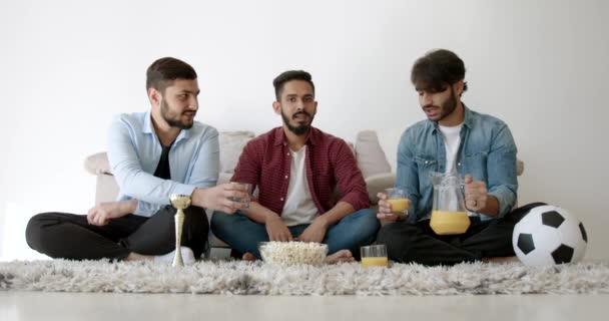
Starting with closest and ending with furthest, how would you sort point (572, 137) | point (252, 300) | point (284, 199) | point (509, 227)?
point (252, 300) → point (509, 227) → point (284, 199) → point (572, 137)

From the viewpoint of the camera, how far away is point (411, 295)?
147 centimetres

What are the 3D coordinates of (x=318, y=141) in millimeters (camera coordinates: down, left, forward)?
(-80, -59, 2775)

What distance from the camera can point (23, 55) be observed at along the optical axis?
3809mm

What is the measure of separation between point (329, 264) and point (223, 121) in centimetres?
157

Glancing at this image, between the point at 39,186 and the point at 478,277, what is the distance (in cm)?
293

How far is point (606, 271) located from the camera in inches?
67.6

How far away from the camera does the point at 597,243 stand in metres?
3.49

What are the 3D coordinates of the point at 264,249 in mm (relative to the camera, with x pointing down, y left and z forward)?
(292, 130, 2107)

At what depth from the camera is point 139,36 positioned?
379cm

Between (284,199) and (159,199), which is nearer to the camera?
(159,199)

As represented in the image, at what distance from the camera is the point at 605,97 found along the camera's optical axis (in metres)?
3.55

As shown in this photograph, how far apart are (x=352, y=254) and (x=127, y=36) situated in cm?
209

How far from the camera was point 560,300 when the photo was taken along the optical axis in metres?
1.39

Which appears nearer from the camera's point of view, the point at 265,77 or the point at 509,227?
the point at 509,227

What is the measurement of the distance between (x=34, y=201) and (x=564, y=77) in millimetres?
3095

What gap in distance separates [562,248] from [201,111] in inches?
90.5

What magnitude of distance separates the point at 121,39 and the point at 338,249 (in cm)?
206

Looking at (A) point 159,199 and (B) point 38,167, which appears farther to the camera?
(B) point 38,167

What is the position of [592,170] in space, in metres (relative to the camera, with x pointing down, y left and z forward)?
(0.05, -1.59, 3.54)

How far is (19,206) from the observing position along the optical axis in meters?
3.71

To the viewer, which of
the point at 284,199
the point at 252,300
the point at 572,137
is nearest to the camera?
the point at 252,300

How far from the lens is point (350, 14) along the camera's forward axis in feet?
12.1
